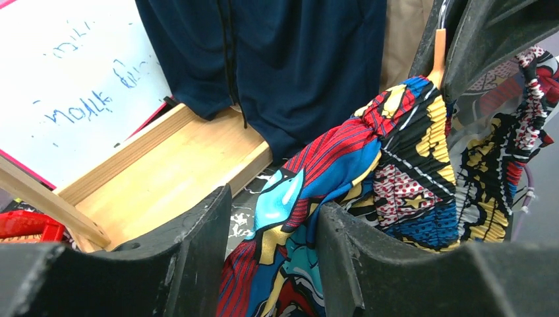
In the actual world, the surface at 382,128 is how far from the surface at 310,74? Round it.
=> The direct distance between the surface at 382,128 and the surface at 310,74 works out to 38 centimeters.
Would the surface at 264,86 be more than 38 centimeters from the camera in this shot? Answer yes or no.
=> Yes.
what is distance of the surface at 382,128 to the camera
Round it.
=> The depth of the surface at 382,128 is 12 centimeters.
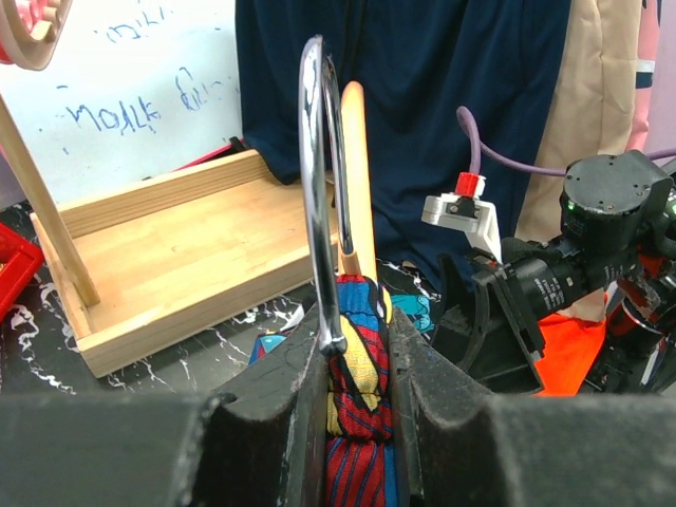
In the actual world, the surface at 456,381 is how far from the surface at 256,453? Round it.
=> The direct distance between the surface at 456,381 and the surface at 256,453 works out to 4 centimeters.
Would the surface at 560,91 be more than 100 centimeters from the camera in this shot? Answer yes or no.
=> No.
what is distance of the surface at 245,310 to the camera
Round it.
=> The depth of the surface at 245,310 is 56 centimeters.
